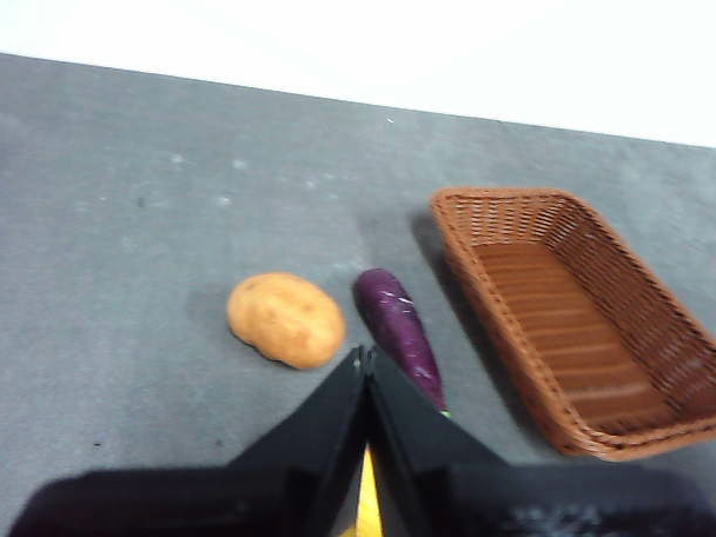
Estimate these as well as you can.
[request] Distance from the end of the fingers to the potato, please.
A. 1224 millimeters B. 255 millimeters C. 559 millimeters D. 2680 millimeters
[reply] B. 255 millimeters
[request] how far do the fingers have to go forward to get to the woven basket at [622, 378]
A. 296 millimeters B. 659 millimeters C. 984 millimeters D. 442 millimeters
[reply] A. 296 millimeters
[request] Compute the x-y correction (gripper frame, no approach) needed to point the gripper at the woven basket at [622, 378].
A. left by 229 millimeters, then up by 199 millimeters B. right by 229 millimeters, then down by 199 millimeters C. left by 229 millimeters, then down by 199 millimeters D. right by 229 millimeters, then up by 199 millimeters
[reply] B. right by 229 millimeters, then down by 199 millimeters
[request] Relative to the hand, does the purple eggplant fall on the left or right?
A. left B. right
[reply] B. right
